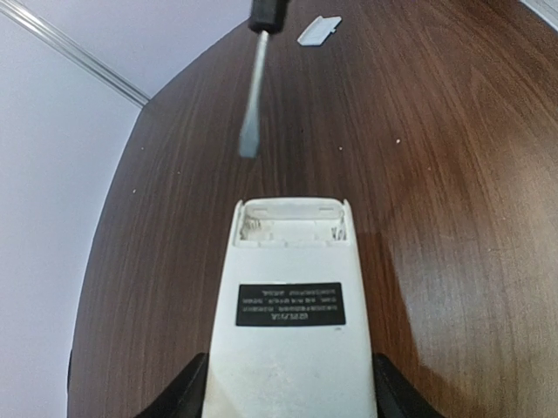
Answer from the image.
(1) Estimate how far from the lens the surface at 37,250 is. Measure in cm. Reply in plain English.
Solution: In this image, the depth of the surface at 37,250 is roughly 40.2 cm.
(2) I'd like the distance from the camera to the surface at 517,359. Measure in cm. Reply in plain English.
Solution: In this image, the depth of the surface at 517,359 is roughly 9.0 cm.
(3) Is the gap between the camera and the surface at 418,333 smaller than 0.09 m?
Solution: Nope
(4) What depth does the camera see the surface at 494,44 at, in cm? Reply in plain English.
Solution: The z-distance from the camera to the surface at 494,44 is 15.2 cm.
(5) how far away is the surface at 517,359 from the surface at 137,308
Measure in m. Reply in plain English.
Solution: The 3D distance between the surface at 137,308 and the surface at 517,359 comes to 0.328 m.
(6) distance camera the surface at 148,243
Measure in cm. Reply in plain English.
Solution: The surface at 148,243 lies at roughly 32.0 cm from the camera.
